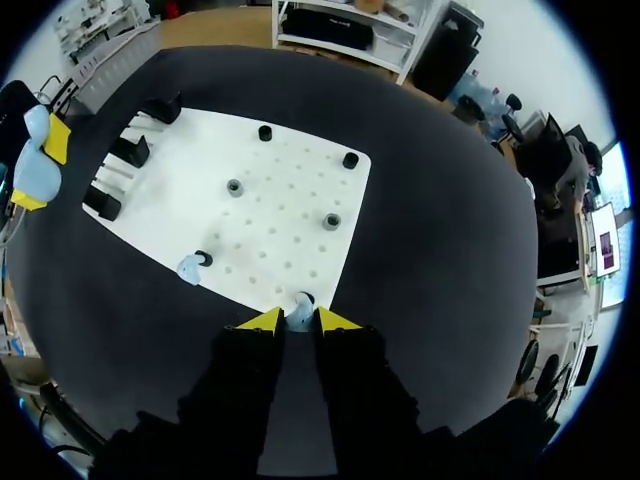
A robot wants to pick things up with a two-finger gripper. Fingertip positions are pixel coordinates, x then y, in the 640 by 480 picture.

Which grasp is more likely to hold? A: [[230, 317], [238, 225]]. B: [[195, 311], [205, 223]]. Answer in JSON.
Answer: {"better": "B", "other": "misses"}

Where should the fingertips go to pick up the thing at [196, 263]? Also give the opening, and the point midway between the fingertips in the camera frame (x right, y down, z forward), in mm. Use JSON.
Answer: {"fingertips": [[175, 259], [230, 281]], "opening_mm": 49, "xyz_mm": [-77, 27, 139]}

